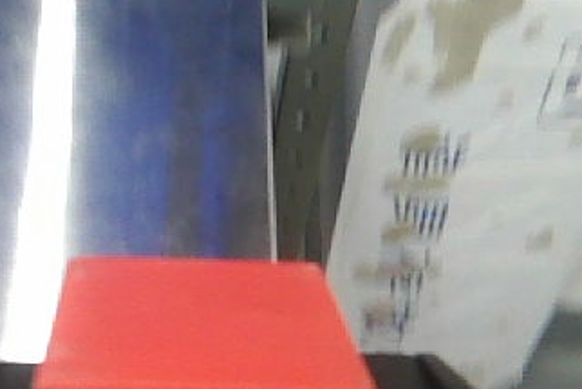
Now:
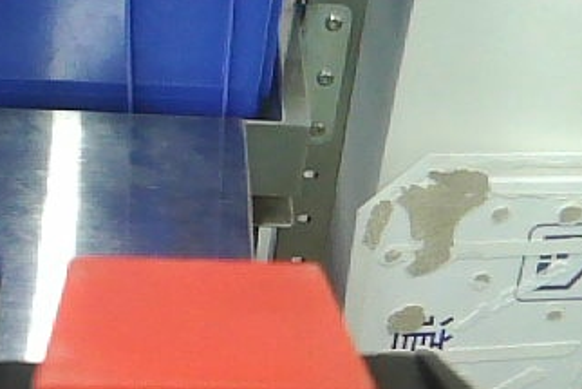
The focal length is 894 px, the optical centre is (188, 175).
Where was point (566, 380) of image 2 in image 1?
[579, 199]
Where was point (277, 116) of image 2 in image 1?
out of view
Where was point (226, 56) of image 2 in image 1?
out of view
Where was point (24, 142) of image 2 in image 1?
out of view
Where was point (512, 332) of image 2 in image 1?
[530, 150]
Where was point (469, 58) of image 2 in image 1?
out of view
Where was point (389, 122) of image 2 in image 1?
out of view
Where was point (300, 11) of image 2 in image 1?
out of view
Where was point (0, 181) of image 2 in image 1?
out of view
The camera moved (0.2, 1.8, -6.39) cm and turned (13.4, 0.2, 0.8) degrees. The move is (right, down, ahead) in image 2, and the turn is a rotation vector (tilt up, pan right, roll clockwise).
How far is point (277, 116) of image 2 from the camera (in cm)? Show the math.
Same point in image 1: out of view, so can't triangulate
Depth: about 63.1 cm
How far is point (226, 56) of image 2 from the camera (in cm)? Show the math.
Same point in image 1: out of view, so can't triangulate
Depth: about 58.8 cm
